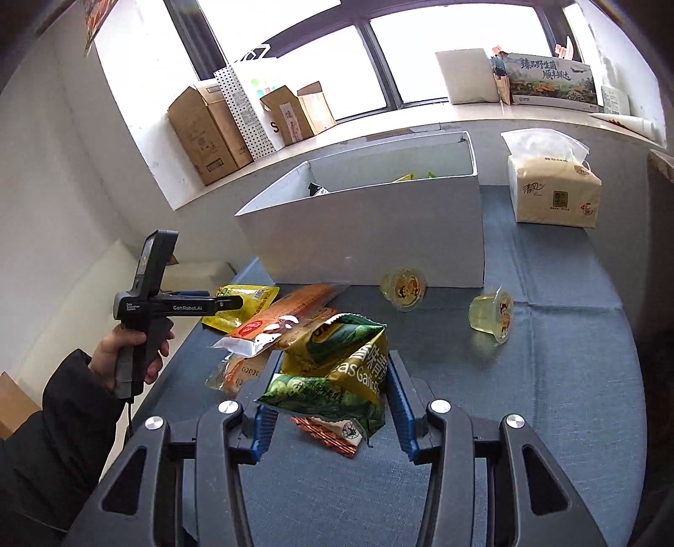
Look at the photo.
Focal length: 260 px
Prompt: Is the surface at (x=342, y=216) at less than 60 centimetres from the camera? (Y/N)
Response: Y

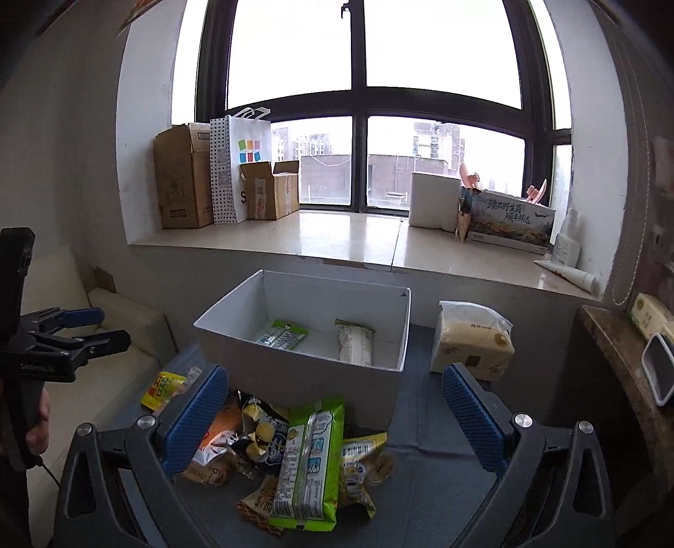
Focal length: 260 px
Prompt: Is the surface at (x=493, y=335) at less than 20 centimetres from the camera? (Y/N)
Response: N

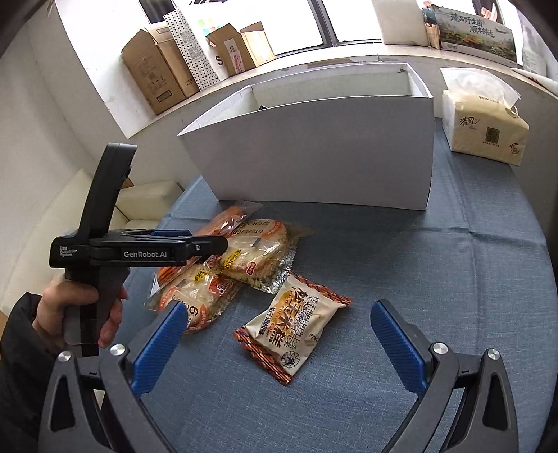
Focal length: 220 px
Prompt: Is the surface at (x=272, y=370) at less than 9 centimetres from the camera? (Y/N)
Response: N

